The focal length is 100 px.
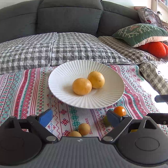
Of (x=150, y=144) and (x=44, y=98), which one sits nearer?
(x=150, y=144)

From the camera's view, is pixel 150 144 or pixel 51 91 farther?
pixel 51 91

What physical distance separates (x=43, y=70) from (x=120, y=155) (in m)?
0.33

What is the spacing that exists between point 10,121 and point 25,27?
901 mm

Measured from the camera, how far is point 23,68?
32.7cm

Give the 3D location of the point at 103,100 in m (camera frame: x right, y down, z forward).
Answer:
(0.046, 0.038, 0.221)

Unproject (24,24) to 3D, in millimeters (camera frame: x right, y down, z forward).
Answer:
(-522, -543, 622)

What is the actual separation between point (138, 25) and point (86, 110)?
666 mm

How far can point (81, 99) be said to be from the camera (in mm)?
226

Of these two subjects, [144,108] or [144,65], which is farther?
[144,65]

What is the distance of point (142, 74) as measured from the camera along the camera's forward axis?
373 mm

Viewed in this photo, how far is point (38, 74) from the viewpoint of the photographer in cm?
30.8

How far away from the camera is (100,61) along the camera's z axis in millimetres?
390

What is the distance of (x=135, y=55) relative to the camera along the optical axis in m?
0.43

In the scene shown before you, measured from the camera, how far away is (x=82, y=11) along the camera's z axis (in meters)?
0.66

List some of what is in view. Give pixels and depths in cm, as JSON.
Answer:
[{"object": "checked quilt", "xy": [56, 51], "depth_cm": 37.7}, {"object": "white ribbed plate", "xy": [61, 90], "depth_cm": 23.6}, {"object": "grey sofa", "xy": [69, 16], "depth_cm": 66.9}, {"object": "orange tomato", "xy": [119, 111], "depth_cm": 20.3}, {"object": "green cushion", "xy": [142, 33], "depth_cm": 44.1}]

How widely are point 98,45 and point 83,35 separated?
28.8 centimetres

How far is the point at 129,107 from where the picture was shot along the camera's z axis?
0.794 feet
